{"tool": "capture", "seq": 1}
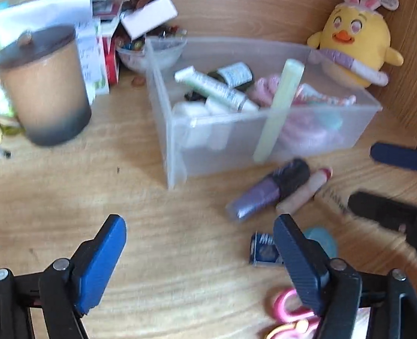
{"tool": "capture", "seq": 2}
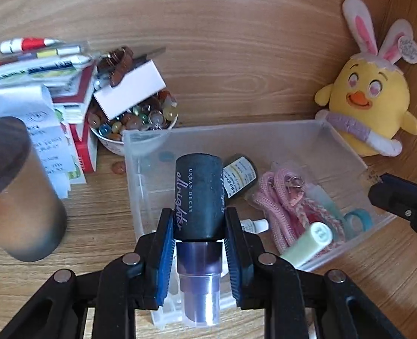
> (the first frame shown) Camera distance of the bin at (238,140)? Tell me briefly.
Approximately 0.183m.
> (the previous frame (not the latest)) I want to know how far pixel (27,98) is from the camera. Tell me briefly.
Somewhere near 0.156m.
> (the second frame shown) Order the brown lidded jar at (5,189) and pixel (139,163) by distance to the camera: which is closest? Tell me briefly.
The brown lidded jar at (5,189), by the look of it.
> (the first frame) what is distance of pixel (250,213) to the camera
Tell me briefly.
Pixel (250,213) sits about 0.180m away.
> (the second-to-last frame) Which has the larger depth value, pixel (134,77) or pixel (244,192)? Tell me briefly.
Pixel (134,77) is deeper.
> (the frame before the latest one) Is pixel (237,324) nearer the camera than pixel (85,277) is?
no
